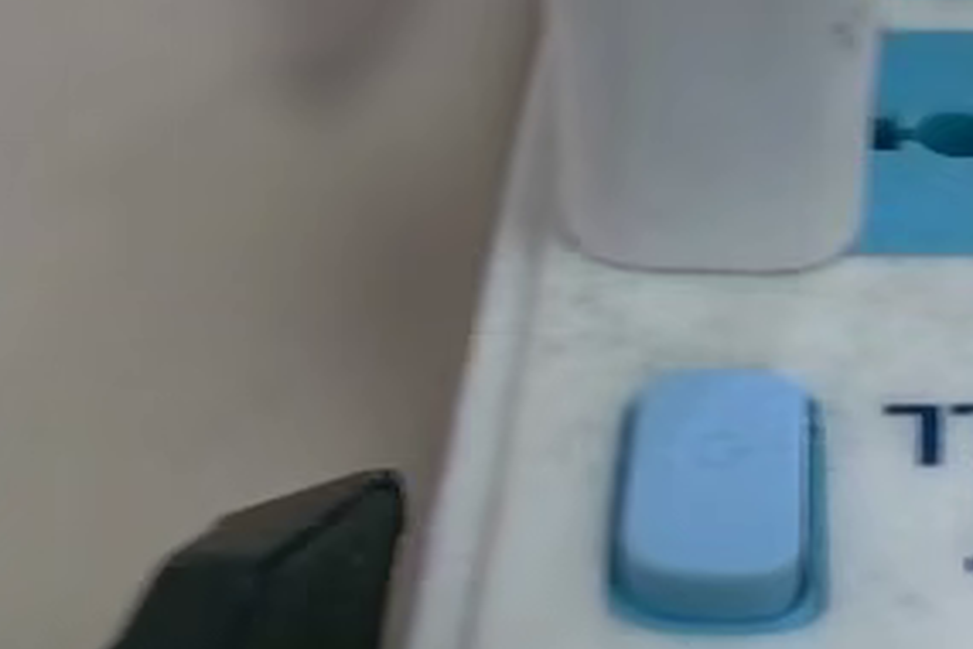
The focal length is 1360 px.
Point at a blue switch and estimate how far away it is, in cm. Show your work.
Location: (715, 500)
Edge pixels: (616, 500), (817, 500)
Size in pixels = 817 − 616 = 201 px
Real size ≈ 1.2 cm
Distance = focal length × real size ÷ size in pixels = 1360 × 1.2 ÷ 201 = 8.1 cm
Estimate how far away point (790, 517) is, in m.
0.082
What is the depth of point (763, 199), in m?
0.099
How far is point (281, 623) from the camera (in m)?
0.081
